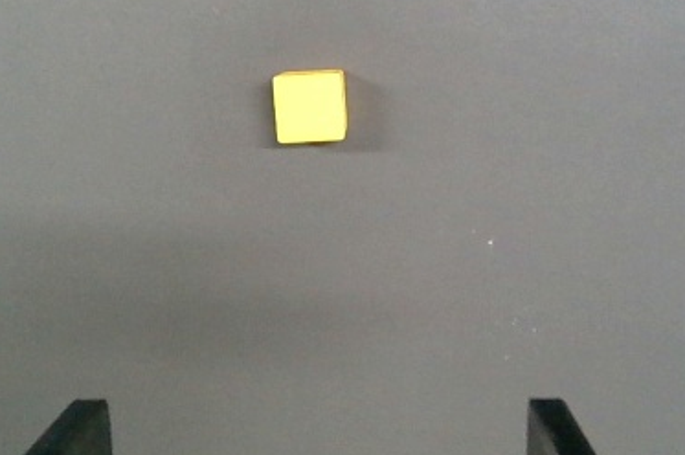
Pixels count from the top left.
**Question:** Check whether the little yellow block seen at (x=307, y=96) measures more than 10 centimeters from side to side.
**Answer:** no

